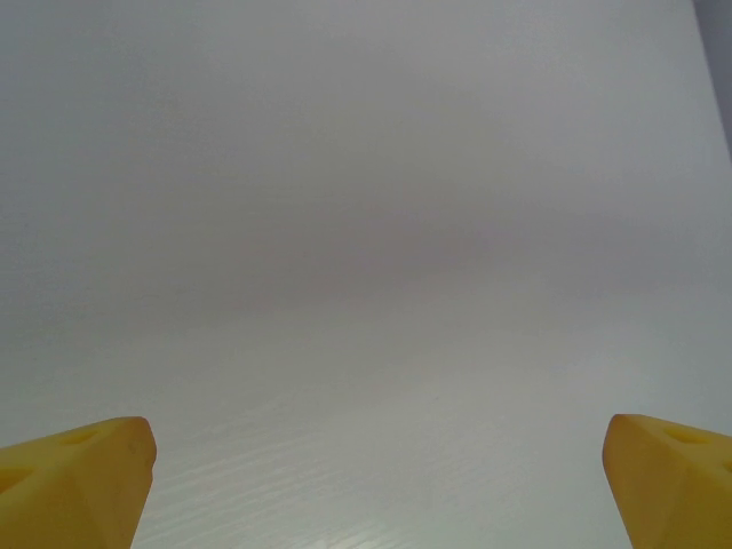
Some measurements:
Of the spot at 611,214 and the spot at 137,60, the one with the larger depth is the spot at 611,214.
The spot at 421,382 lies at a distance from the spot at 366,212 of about 92 mm.
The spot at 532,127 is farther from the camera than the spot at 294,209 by 121 mm.
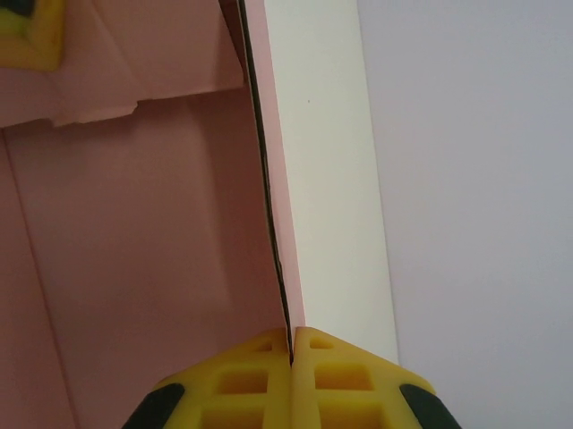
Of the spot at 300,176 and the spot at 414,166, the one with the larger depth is the spot at 414,166.
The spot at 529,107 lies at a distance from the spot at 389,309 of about 355 mm.
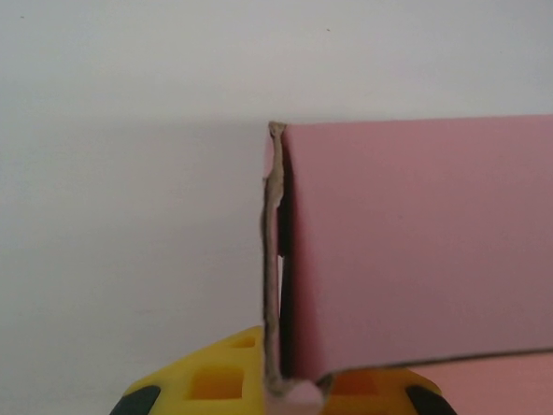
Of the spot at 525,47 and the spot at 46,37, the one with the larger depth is the spot at 525,47.
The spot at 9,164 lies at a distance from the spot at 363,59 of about 272 mm.
